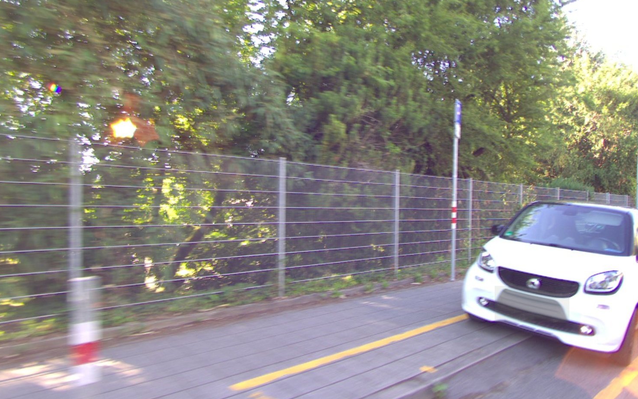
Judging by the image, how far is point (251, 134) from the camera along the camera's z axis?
6.32m

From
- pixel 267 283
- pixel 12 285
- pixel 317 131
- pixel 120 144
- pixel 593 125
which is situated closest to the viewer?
pixel 12 285

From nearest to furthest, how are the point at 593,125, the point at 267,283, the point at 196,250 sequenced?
1. the point at 196,250
2. the point at 267,283
3. the point at 593,125

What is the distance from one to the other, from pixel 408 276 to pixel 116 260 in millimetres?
4796

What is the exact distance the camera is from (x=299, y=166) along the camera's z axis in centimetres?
630

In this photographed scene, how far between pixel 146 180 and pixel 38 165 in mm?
1068

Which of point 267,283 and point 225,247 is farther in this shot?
point 267,283

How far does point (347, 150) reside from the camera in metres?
6.96

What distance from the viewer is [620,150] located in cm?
1771

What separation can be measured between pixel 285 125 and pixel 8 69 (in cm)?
319

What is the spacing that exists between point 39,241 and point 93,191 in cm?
84

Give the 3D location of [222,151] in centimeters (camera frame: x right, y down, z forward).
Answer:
(-135, -65, 599)

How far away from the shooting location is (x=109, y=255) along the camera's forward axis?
15.3ft

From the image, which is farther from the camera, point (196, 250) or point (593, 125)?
point (593, 125)

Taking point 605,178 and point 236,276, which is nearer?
point 236,276

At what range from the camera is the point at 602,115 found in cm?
1775

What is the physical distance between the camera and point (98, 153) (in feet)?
14.7

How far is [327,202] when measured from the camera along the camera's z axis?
691 centimetres

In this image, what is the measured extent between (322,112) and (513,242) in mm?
3378

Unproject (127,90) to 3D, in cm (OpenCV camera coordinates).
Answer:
(-221, -120, 491)

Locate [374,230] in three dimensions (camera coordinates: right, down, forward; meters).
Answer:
(0.92, 0.50, 7.16)

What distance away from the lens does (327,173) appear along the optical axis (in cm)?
698

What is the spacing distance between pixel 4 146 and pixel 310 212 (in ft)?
13.5
